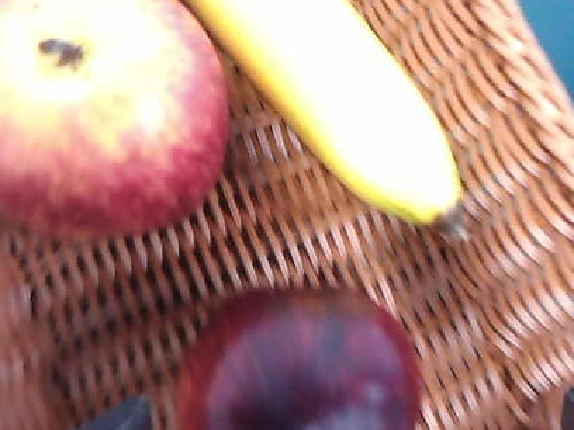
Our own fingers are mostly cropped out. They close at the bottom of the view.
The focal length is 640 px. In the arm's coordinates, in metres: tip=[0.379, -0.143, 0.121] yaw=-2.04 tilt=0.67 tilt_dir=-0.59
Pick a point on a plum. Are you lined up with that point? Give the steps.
Plum: at (300, 398)
Spot straight below the gripper: (355, 417)
Offset right in the image ~ -0.012 m
Offset up in the image ~ 0.004 m
Image right, in the arm's axes = (cos(yaw), sin(yaw)) = (cos(-2.04), sin(-2.04)) = (-0.452, -0.892)
Image up, in the arm's axes = (-sin(yaw), cos(yaw)) = (0.892, -0.452)
Move = offset right * image right + offset up * image up = -0.012 * (-0.452, -0.892) + 0.004 * (0.892, -0.452) = (0.009, 0.009) m
Target = tip + move = (0.379, -0.143) + (0.009, 0.009) = (0.388, -0.134) m
Length of the move = sqrt(0.009**2 + 0.009**2) = 0.013 m
Lined up (within 0.02 m)? 0.013 < 0.02, so yes
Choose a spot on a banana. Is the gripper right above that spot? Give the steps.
Banana: at (308, 59)
Spot straight below the gripper: (355, 417)
Offset right in the image ~ -0.011 m
Offset up in the image ~ 0.102 m
Image right, in the arm's axes = (cos(yaw), sin(yaw)) = (cos(-2.04), sin(-2.04)) = (-0.452, -0.892)
Image up, in the arm's axes = (-sin(yaw), cos(yaw)) = (0.892, -0.452)
Move = offset right * image right + offset up * image up = -0.011 * (-0.452, -0.892) + 0.102 * (0.892, -0.452) = (0.096, -0.036) m
Target = tip + move = (0.379, -0.143) + (0.096, -0.036) = (0.475, -0.179) m
Length of the move = sqrt(0.096**2 + (-0.036)**2) = 0.103 m
Lined up (within 0.02 m)? 0.103 >= 0.02, so no
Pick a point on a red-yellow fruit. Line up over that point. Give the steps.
Red-yellow fruit: at (83, 93)
Spot straight below the gripper: (355, 417)
Offset right in the image ~ -0.062 m
Offset up in the image ~ 0.072 m
Image right, in the arm's axes = (cos(yaw), sin(yaw)) = (cos(-2.04), sin(-2.04)) = (-0.452, -0.892)
Image up, in the arm's axes = (-sin(yaw), cos(yaw)) = (0.892, -0.452)
Move = offset right * image right + offset up * image up = -0.062 * (-0.452, -0.892) + 0.072 * (0.892, -0.452) = (0.092, 0.023) m
Target = tip + move = (0.379, -0.143) + (0.092, 0.023) = (0.471, -0.120) m
Length of the move = sqrt(0.092**2 + 0.023**2) = 0.095 m
Lined up already (within 0.02 m)? 0.095 >= 0.02, so no
